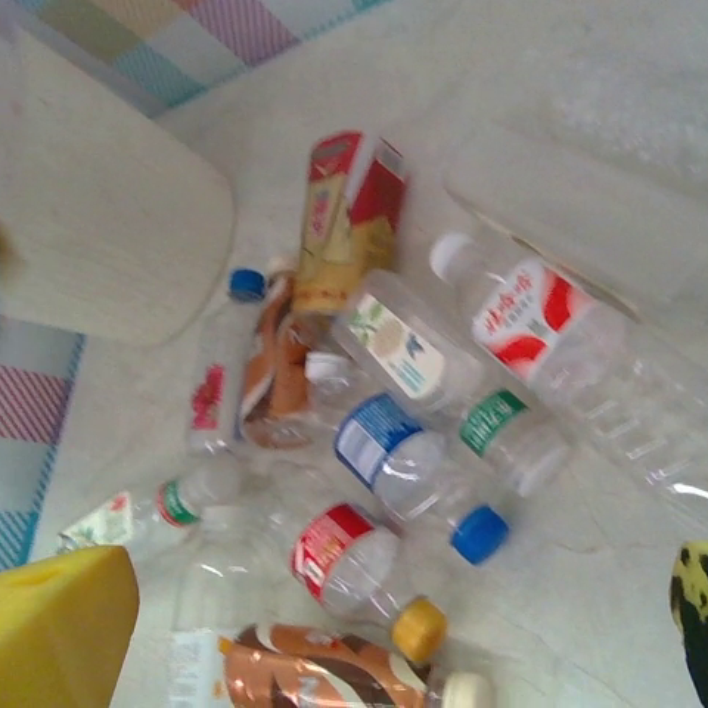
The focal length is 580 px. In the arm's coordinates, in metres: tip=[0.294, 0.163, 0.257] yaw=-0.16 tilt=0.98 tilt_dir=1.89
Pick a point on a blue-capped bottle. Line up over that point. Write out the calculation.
Blue-capped bottle: at (400, 472)
Going straight down, the gripper lands at: (687, 577)
Gap right in the image: about -0.133 m
Gap up in the image: about 0.059 m
Image right, in the arm's axes = (cos(yaw), sin(yaw)) = (cos(-0.16), sin(-0.16)) = (0.987, -0.159)
Image up, in the arm's axes = (-sin(yaw), cos(yaw)) = (0.159, 0.987)
Move = gap right * image right + gap up * image up = -0.133 * (0.987, -0.159) + 0.059 * (0.159, 0.987) = (-0.122, 0.079) m
Target = tip + move = (0.294, 0.163) + (-0.122, 0.079) = (0.172, 0.242) m
Length of the move = sqrt((-0.122)^2 + 0.079^2) = 0.145 m
Lined up before moving (within 0.02 m)? 0.145 >= 0.02, so no
